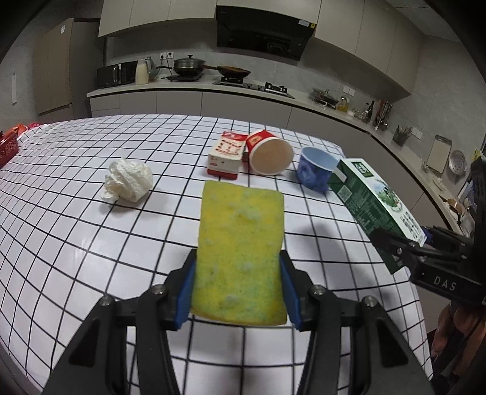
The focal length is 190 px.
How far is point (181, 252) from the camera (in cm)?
18.6
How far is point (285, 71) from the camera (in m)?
1.540
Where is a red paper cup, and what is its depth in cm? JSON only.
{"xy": [267, 152], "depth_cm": 28.6}
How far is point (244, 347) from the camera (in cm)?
12.7
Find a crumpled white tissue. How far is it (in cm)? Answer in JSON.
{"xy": [129, 179], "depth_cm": 19.0}
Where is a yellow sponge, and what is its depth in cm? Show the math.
Position in the image: (240, 252)
Endpoints: (197, 249), (278, 257)
Apparent span = sqrt((278 - 197)^2 + (257 - 249)^2) = 81 px
Real span: about 5.1 cm
Depth = focal length * real span / apparent span = 190 * 5.1 / 81 = 12.0 cm
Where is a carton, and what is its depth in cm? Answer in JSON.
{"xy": [374, 204], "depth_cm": 14.2}
